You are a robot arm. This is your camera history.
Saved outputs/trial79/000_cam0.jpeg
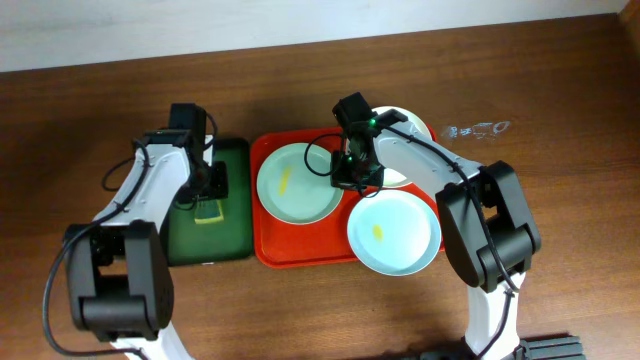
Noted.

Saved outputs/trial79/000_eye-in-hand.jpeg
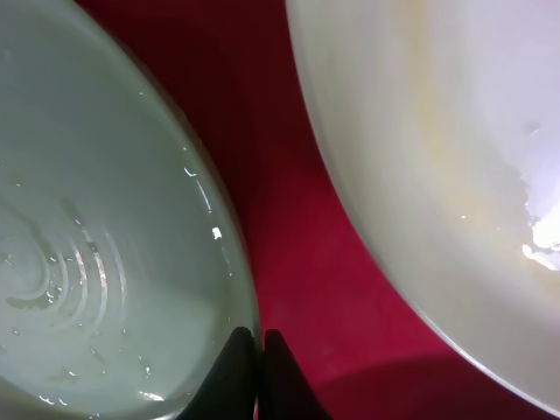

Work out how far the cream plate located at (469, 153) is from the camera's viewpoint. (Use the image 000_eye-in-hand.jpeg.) 7.6 centimeters
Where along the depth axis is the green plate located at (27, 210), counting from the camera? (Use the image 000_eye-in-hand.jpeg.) 11.2 centimeters
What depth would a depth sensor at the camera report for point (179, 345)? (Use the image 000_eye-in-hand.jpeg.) 12.1 centimeters
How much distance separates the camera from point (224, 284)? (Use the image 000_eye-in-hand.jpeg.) 10.6 centimeters
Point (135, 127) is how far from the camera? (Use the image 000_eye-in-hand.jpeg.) 9.1 centimeters
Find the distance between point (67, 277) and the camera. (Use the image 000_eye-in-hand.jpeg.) 11.9 centimeters
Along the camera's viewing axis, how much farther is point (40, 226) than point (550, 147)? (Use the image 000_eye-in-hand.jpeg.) 3.7 centimeters
